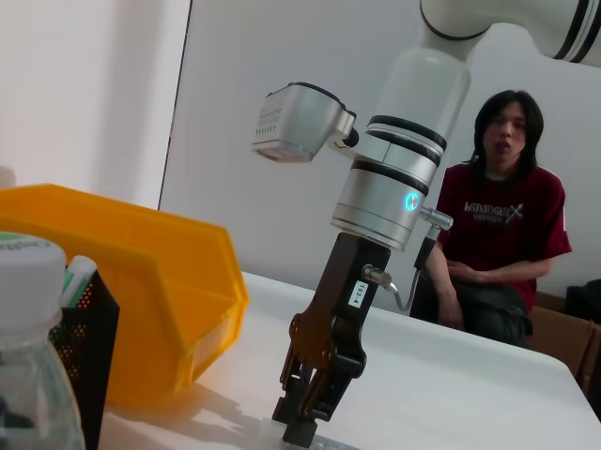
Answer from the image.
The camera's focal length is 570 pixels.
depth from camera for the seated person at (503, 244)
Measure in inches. about 83.4 in
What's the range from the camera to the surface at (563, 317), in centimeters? about 234.6 cm
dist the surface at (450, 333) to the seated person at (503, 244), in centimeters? about 148.3 cm
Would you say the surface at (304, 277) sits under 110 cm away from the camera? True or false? true
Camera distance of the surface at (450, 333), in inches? about 29.5 in
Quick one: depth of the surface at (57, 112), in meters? about 0.611 m
